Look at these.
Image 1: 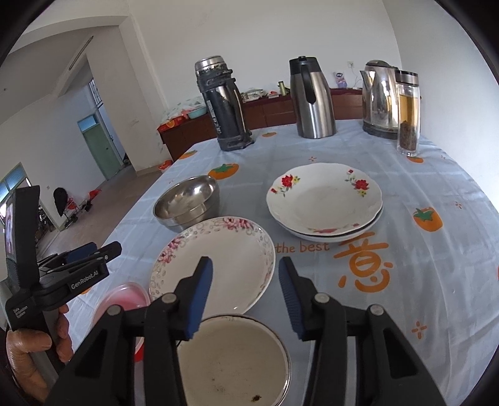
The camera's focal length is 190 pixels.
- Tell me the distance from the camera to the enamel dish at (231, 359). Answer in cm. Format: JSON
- {"estimate_cm": 15.4}
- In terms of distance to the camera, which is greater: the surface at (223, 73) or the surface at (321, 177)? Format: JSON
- {"estimate": "surface at (223, 73)"}
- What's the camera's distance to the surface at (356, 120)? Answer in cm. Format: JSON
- {"estimate_cm": 59.3}
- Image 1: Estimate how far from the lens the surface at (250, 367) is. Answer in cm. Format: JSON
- {"estimate_cm": 14.1}
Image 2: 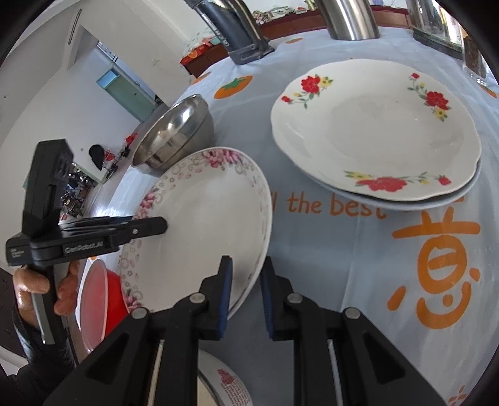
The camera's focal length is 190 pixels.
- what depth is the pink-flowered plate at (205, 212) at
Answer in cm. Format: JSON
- {"estimate_cm": 17.3}
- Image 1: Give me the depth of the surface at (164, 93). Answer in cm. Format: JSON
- {"estimate_cm": 249.6}
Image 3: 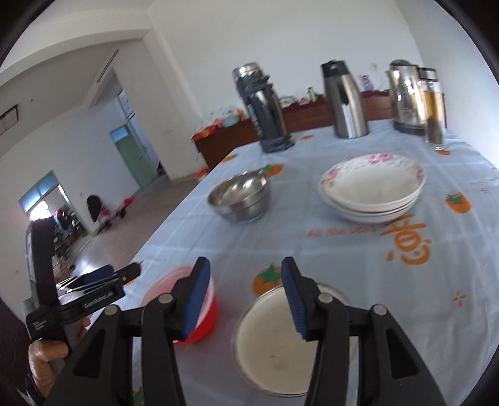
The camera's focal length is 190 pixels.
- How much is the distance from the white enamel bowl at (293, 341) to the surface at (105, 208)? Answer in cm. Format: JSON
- {"estimate_cm": 558.6}
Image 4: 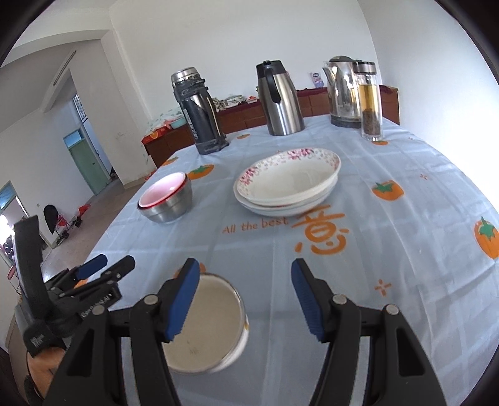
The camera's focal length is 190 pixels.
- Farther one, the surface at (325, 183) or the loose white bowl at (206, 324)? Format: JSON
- {"estimate": "surface at (325, 183)"}
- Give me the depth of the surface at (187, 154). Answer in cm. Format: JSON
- {"estimate_cm": 77.1}
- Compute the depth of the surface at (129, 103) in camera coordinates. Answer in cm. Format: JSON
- {"estimate_cm": 244.7}
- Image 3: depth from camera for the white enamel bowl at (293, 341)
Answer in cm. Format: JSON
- {"estimate_cm": 15.8}
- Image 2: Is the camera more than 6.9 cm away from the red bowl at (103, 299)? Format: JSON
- {"estimate": true}
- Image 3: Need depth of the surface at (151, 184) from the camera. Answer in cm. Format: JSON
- {"estimate_cm": 539.5}
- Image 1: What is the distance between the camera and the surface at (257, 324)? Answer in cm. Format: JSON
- {"estimate_cm": 14.0}
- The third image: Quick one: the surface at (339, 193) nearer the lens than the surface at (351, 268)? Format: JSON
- {"estimate": false}
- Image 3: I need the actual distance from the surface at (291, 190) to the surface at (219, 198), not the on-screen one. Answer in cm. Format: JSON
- {"estimate_cm": 15.2}
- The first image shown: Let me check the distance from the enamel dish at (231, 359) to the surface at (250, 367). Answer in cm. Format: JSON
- {"estimate_cm": 2.3}
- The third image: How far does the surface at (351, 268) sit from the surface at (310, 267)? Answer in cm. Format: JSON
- {"estimate_cm": 5.2}
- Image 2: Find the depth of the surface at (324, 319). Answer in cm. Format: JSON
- {"estimate_cm": 6.6}
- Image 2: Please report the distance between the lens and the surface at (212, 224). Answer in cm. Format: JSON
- {"estimate_cm": 16.2}
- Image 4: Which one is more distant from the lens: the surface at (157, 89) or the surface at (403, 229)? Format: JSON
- {"estimate": "surface at (157, 89)"}
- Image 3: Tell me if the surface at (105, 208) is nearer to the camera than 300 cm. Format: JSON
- {"estimate": false}
